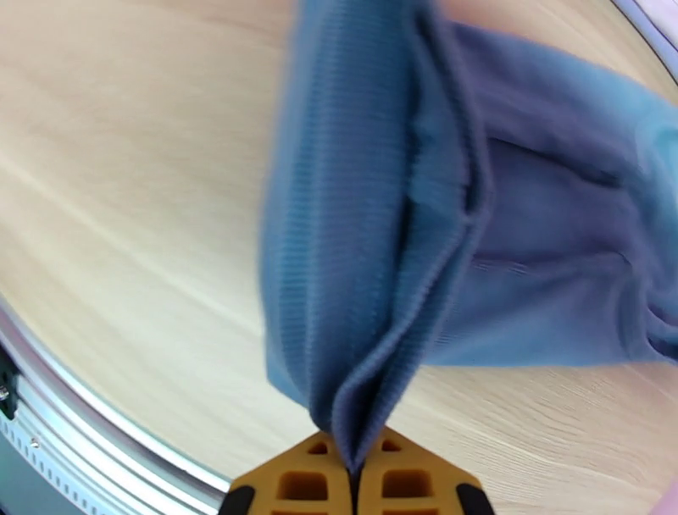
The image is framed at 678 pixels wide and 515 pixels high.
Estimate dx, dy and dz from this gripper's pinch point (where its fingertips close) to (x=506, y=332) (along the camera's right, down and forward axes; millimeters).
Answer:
(80, -14, 84)

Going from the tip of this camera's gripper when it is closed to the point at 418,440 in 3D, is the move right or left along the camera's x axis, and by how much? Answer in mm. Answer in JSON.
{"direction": "right", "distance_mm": 37}

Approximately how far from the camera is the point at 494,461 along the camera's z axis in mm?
197

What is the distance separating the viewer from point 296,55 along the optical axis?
0.16 meters

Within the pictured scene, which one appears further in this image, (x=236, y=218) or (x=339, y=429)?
(x=236, y=218)

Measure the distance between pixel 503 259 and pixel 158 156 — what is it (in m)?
0.19

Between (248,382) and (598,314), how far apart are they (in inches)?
8.30

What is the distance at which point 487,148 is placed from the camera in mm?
166

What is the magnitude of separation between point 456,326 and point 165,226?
15.6 cm

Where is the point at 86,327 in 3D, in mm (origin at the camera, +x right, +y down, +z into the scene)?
(-160, 37, 167)

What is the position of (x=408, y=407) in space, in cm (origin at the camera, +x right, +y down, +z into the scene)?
(3.2, 7.7, 18.5)

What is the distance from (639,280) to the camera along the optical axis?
0.579 feet

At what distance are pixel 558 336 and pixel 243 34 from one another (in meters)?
0.24

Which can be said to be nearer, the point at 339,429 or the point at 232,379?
the point at 339,429

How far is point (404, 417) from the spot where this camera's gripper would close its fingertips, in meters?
0.11

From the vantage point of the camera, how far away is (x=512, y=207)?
0.556 feet

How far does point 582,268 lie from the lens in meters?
0.17

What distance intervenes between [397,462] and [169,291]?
0.15 m

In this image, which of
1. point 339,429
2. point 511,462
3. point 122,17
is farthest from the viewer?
point 511,462

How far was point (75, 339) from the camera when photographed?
167mm

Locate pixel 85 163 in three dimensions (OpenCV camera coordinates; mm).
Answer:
(-155, -60, 155)

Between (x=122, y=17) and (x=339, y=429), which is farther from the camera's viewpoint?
(x=122, y=17)

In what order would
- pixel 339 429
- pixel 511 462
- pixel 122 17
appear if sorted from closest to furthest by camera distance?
pixel 339 429 < pixel 122 17 < pixel 511 462

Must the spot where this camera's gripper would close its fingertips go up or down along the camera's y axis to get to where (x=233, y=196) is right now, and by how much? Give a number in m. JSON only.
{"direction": "up", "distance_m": 0.083}

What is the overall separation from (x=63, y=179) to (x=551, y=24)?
1.076ft

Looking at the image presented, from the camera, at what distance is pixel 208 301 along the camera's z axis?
0.560 ft

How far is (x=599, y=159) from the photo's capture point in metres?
0.16
